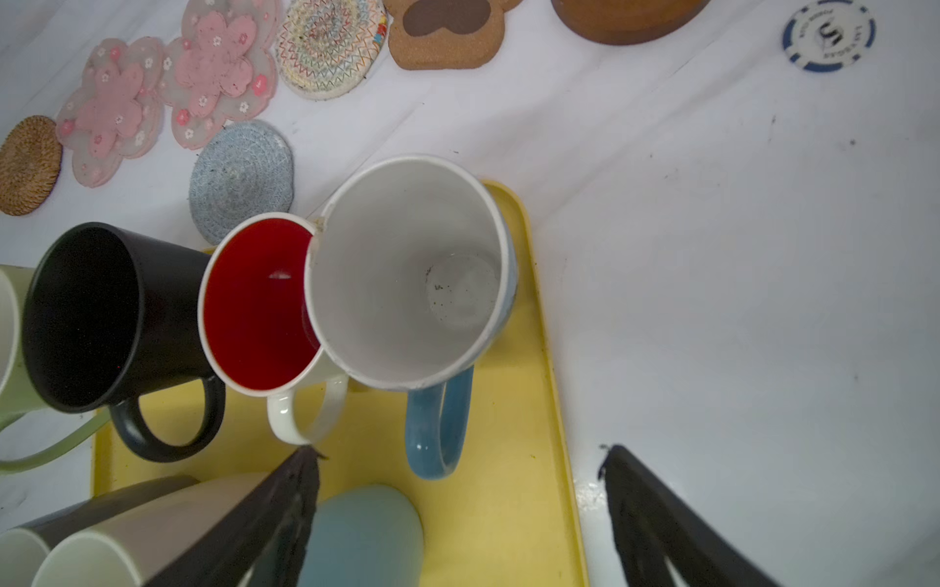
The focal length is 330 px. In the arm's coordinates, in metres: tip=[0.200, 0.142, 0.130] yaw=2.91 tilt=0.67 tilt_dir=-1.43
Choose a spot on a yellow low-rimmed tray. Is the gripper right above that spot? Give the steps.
Yellow low-rimmed tray: pixel (497, 514)
Spot straight below the gripper: (505, 391)
Gap right in the image ≈ -0.006 m
Gap up in the image ≈ -0.068 m
Image right, in the arm's axes = (cos(yaw), sin(yaw)) = (cos(2.91), sin(2.91)) = (-0.973, 0.230)
Image up, in the arm's axes = (-sin(yaw), cos(yaw)) = (-0.230, -0.973)
Move = gap right * image right + gap up * image up = -0.006 * (-0.973, 0.230) + (-0.068) * (-0.230, -0.973) = (0.021, 0.065) m
Goal = tip + move = (0.200, 0.142) + (0.021, 0.065) = (0.221, 0.207) m
Distance to move = sqrt(0.021^2 + 0.065^2) = 0.068 m
Lined up (within 0.02 m)? 0.068 >= 0.02, so no
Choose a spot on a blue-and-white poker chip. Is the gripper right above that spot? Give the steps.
Blue-and-white poker chip: pixel (830, 29)
Spot straight below the gripper: (505, 391)
Gap right in the image ≈ 0.186 m
Gap up in the image ≈ 0.190 m
Image right, in the arm's axes = (cos(yaw), sin(yaw)) = (cos(2.91), sin(2.91)) = (-0.973, 0.230)
Image up, in the arm's axes = (-sin(yaw), cos(yaw)) = (-0.230, -0.973)
Move = gap right * image right + gap up * image up = 0.186 * (-0.973, 0.230) + 0.190 * (-0.230, -0.973) = (-0.225, -0.142) m
Goal = tip + move = (0.200, 0.142) + (-0.225, -0.142) = (-0.025, 0.000) m
Distance to move = sqrt((-0.225)^2 + (-0.142)^2) = 0.266 m
Lined up (within 0.02 m)? 0.266 >= 0.02, so no
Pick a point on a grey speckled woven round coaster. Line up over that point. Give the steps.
Grey speckled woven round coaster: pixel (243, 174)
Spot straight below the gripper: (505, 391)
Gap right in the image ≈ -0.216 m
Gap up in the image ≈ 0.157 m
Image right, in the arm's axes = (cos(yaw), sin(yaw)) = (cos(2.91), sin(2.91)) = (-0.973, 0.230)
Image up, in the arm's axes = (-sin(yaw), cos(yaw)) = (-0.230, -0.973)
Move = gap right * image right + gap up * image up = -0.216 * (-0.973, 0.230) + 0.157 * (-0.230, -0.973) = (0.174, -0.202) m
Goal = tip + move = (0.200, 0.142) + (0.174, -0.202) = (0.374, -0.060) m
Distance to move = sqrt(0.174^2 + (-0.202)^2) = 0.267 m
Already lined up (within 0.02 m)? 0.267 >= 0.02, so no
